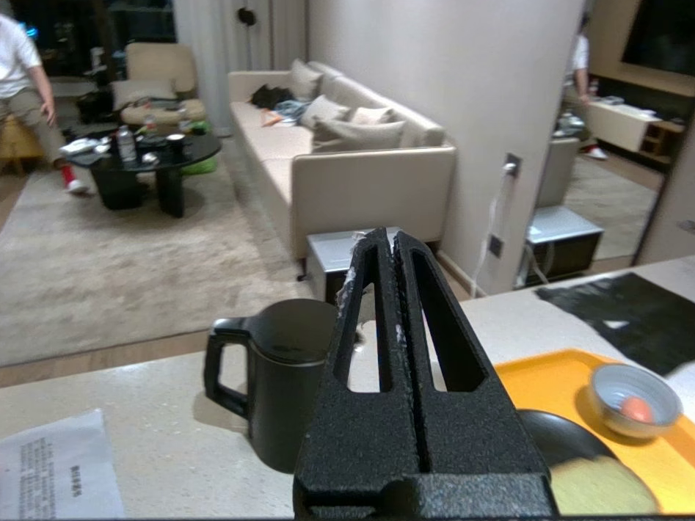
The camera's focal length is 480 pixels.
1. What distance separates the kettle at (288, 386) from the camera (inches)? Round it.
Maybe 20 in.
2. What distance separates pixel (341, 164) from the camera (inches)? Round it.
Maybe 89 in.
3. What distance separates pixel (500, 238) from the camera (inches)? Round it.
Maybe 88 in.
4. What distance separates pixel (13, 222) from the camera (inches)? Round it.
Maybe 118 in.
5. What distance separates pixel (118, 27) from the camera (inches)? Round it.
Maybe 168 in.
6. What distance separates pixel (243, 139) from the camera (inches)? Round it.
Maybe 138 in.
